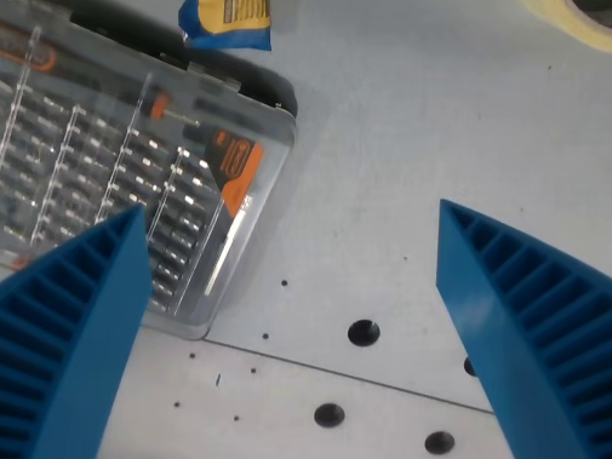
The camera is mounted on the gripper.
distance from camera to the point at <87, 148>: 13.5in
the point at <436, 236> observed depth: 15.3in
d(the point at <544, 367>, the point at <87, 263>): 3.1in
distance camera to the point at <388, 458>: 17.8in
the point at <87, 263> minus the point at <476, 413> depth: -12.1in
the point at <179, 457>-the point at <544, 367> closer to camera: The point at <544, 367>
